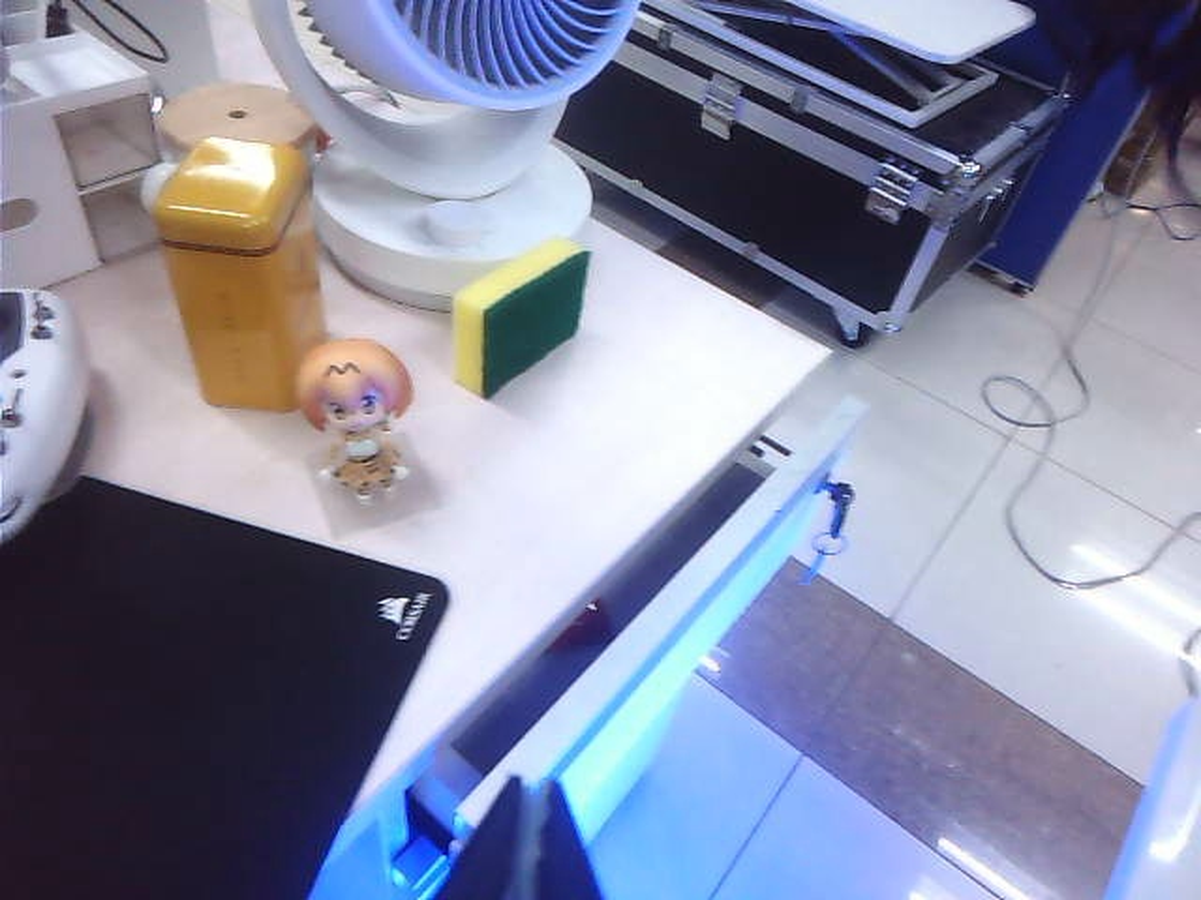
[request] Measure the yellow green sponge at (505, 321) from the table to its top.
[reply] 0.071 metres
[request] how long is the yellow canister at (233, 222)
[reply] 0.151 metres
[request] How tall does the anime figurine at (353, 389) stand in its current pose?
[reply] 0.099 metres
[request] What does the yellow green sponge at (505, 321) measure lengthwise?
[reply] 0.111 metres
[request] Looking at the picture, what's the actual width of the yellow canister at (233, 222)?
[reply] 0.078 metres
